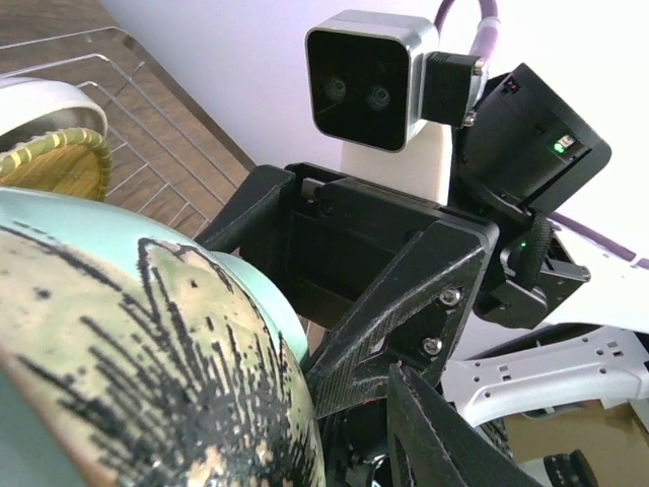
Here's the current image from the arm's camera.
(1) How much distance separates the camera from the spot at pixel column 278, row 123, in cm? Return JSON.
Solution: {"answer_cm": 65.8}
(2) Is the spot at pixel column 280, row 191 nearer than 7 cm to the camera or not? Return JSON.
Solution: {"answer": false}
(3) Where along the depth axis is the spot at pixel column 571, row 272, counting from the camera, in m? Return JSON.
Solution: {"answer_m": 0.262}
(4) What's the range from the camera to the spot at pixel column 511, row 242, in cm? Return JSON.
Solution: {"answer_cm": 23.8}
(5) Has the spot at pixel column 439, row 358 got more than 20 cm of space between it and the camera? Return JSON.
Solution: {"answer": false}
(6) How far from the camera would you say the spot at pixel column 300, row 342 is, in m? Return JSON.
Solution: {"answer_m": 0.102}
